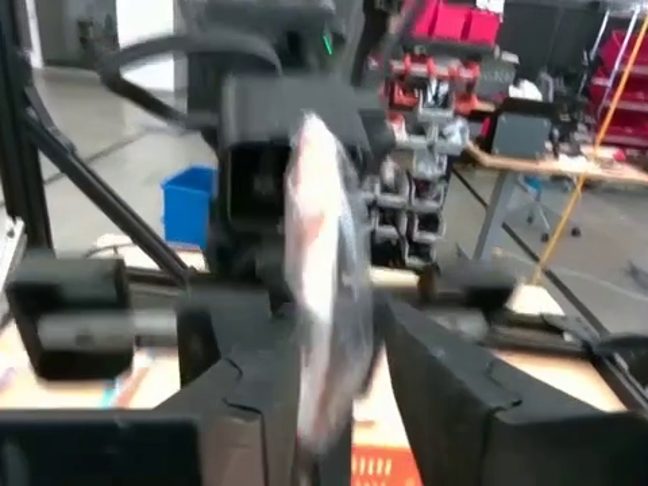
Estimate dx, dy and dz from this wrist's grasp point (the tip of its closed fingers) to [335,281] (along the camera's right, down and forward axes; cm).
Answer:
(-0.2, -1.0, -0.1)

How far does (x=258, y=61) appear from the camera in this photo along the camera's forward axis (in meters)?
0.18

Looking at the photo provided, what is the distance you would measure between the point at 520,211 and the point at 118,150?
3452 millimetres

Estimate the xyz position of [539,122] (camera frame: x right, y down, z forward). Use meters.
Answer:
(0.932, -0.526, 1.943)

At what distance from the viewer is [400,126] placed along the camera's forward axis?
2.01 m

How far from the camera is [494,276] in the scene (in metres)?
0.17

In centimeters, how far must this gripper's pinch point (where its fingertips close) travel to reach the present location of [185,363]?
6.8

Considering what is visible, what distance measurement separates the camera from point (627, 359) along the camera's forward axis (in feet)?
1.88

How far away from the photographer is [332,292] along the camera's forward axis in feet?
0.35

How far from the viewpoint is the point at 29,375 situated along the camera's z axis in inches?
16.72

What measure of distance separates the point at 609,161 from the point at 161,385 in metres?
2.36

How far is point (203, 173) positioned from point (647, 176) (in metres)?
2.19

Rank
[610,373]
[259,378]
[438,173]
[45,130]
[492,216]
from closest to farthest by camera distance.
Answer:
[259,378] → [45,130] → [610,373] → [438,173] → [492,216]

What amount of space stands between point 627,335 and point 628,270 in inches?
112.55

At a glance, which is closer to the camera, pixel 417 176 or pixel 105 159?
pixel 417 176

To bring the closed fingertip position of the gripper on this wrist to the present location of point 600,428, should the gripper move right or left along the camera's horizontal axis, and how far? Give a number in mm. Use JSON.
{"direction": "right", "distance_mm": 21}

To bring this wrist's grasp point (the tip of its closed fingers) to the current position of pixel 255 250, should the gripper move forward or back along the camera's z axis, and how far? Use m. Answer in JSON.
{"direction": "forward", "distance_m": 0.056}

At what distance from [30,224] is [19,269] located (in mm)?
444

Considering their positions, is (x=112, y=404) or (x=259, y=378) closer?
(x=259, y=378)

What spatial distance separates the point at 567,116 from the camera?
229.7 centimetres

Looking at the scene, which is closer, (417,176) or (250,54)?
(250,54)

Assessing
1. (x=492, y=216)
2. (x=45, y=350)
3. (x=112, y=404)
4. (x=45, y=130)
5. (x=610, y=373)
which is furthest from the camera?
(x=492, y=216)

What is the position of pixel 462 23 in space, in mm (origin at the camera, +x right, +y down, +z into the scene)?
(579, -924, 1864)

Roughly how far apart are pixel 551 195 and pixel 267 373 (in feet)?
13.73

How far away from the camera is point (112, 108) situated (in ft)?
15.91

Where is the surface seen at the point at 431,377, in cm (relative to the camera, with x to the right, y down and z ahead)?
(1.9, 2.3, 7.7)

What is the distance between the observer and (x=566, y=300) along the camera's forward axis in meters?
2.50
